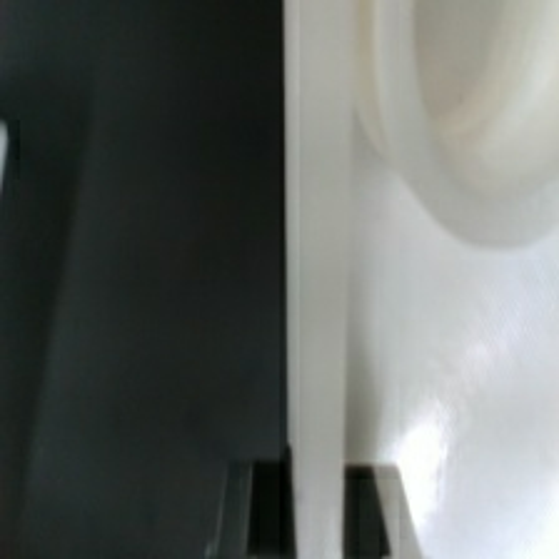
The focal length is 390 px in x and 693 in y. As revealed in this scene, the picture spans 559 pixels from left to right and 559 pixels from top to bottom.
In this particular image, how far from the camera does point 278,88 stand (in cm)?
16.6

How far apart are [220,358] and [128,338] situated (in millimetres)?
44

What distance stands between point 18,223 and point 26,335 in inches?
1.23

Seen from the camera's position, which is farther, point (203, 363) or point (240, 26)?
point (203, 363)

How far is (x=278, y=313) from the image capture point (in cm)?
17.1

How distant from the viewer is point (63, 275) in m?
0.184

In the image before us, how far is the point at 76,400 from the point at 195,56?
0.113m

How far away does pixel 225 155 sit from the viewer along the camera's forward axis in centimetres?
17.3

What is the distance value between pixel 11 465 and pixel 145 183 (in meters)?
0.114

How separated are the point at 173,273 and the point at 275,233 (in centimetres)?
5.1

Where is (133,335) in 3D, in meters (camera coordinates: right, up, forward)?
(-0.072, -0.016, 0.189)

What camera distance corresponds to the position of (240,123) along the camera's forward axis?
17.1 centimetres

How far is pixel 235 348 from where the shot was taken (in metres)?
0.190

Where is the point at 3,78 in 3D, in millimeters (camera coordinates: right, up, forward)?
(-119, 47, 167)

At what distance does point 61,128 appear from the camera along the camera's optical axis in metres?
0.172

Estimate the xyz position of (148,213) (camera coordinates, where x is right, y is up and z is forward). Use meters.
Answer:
(-0.061, 0.016, 0.178)

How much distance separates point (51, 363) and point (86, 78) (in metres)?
0.080

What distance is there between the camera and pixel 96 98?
169mm

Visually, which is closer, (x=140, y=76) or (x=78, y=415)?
(x=140, y=76)

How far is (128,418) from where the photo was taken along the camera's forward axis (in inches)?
7.76
